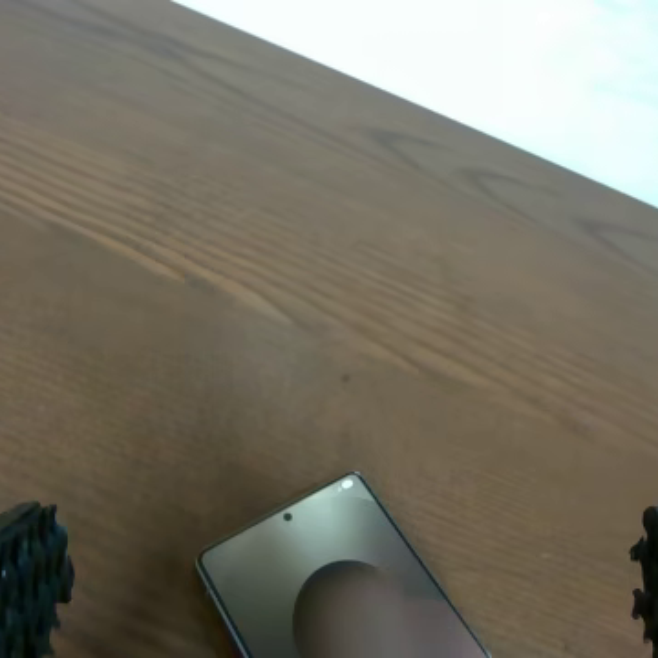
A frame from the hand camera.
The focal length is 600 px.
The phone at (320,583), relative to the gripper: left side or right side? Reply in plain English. To grasp the phone at (320,583), the jaws have to slide left.
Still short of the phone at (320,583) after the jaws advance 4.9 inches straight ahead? no
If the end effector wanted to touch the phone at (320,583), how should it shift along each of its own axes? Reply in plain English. Using the gripper's own axes, the move from the fingertips to the phone at (320,583) is 0.6 inches to the left, 4.4 inches down and 3.4 inches forward.
